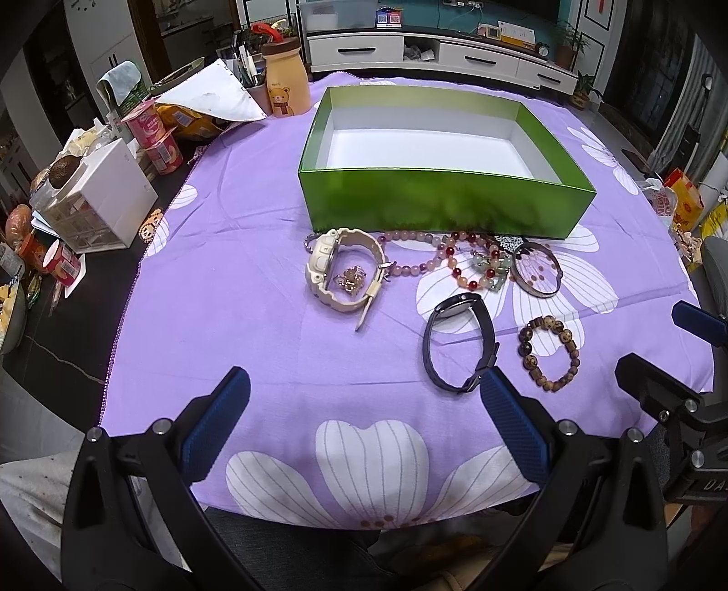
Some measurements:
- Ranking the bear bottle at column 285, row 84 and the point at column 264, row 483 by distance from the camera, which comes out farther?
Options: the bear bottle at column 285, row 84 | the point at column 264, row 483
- the bear bottle at column 285, row 84
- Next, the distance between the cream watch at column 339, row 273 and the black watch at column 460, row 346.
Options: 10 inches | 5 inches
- 5 inches
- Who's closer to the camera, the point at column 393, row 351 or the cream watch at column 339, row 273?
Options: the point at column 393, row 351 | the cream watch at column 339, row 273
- the point at column 393, row 351
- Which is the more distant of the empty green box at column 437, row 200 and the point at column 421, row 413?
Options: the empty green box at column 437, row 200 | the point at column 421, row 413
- the empty green box at column 437, row 200
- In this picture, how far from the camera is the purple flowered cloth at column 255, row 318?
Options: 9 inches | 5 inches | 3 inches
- 9 inches
